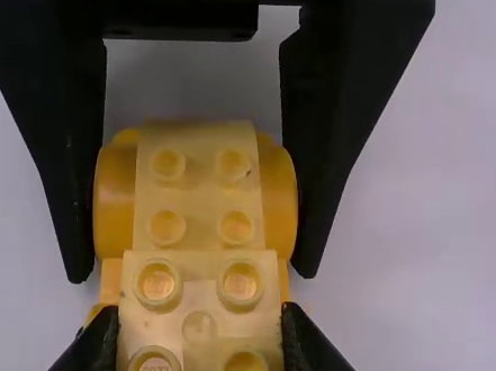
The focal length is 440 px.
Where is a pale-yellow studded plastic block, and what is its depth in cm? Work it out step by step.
Position in the image: (199, 364)
Opposite edges: (118, 341), (280, 341)
Span in the image = 280 - 118 = 162 px
Physical span: about 3.2 cm
Depth = focal length * physical span / span in the image = 440 * 3.2 / 162 = 8.7 cm
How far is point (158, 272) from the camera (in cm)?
9.3
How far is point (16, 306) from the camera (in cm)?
12.9
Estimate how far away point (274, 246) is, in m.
0.107
